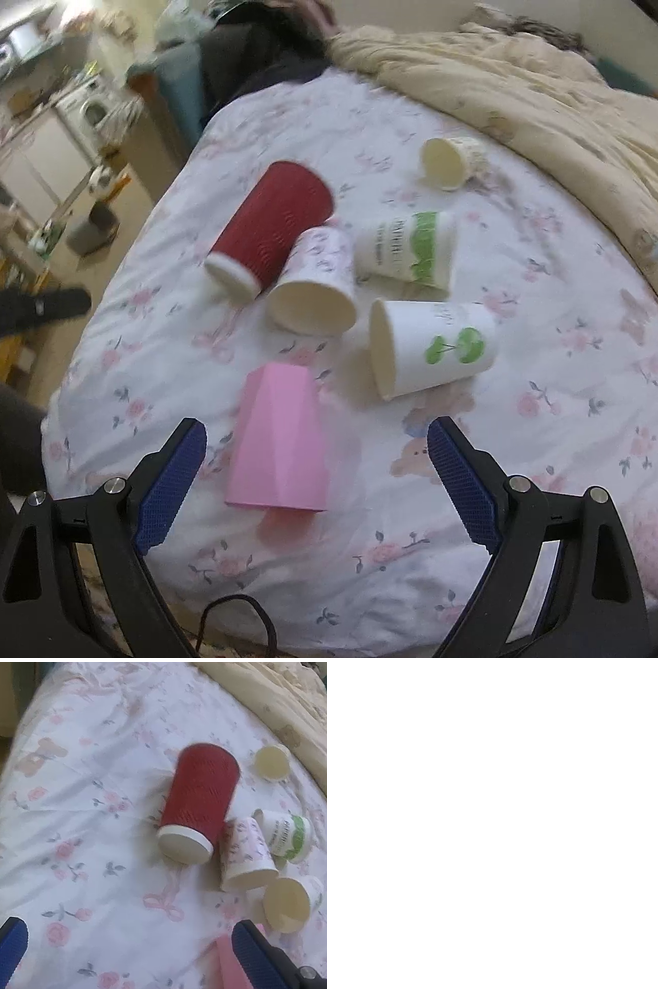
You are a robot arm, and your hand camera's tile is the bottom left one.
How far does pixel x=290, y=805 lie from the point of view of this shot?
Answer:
About 428 mm.
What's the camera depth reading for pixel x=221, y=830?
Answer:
About 282 mm.
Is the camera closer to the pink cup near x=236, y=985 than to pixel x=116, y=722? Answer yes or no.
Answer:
Yes.
